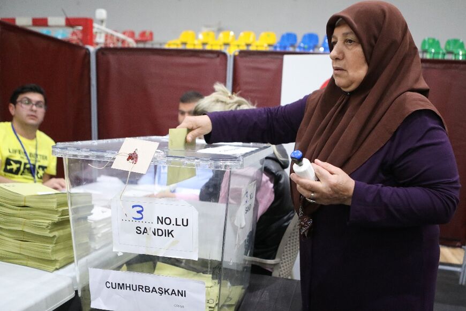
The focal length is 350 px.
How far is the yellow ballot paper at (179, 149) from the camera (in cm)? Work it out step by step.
Edge pixels: (183, 128), (180, 182)
True span ~ 11.7 cm
Span in the image = sqrt((183 - 180)**2 + (182 - 128)**2) = 54 px
Depth = focal length * true span / span in the image = 350 * 11.7 / 54 = 75.8 cm
